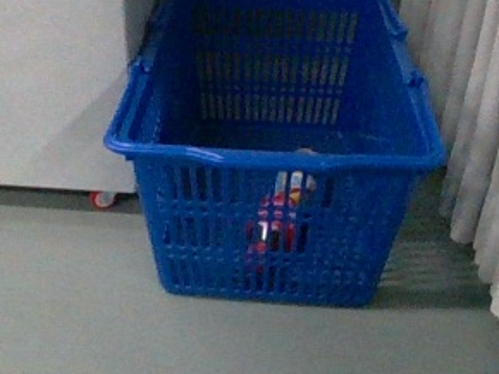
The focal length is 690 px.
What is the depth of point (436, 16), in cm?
95.4
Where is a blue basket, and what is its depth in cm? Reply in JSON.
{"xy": [253, 73], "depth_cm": 107.3}
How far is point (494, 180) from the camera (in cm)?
78.9
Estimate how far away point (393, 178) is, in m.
0.687
